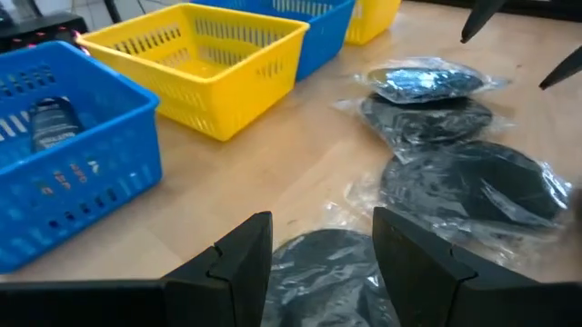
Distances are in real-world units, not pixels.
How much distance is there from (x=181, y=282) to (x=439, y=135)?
202mm

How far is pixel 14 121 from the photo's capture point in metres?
0.217

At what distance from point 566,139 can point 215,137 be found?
0.805ft

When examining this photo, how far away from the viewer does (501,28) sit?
0.369 m

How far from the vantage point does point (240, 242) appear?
0.077 m

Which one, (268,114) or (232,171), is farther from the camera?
(268,114)

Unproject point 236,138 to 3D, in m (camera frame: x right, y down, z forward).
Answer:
(-0.042, -0.021, 0.218)

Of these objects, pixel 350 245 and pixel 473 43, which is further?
pixel 473 43

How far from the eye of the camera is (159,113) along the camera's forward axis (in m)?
0.246

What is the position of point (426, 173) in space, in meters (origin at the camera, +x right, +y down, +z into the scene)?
(0.078, 0.003, 0.172)

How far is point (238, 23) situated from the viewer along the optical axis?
0.261 metres

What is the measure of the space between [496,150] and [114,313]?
20.8cm

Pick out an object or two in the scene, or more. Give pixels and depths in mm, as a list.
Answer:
- bagged dark disc (317, 272): 133 mm

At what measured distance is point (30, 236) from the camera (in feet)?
0.459

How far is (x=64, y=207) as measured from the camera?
0.478 feet

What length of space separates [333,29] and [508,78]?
17.0 centimetres

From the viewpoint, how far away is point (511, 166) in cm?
16.9

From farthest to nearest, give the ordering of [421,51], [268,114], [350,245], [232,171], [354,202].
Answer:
[421,51] > [268,114] > [232,171] > [354,202] > [350,245]
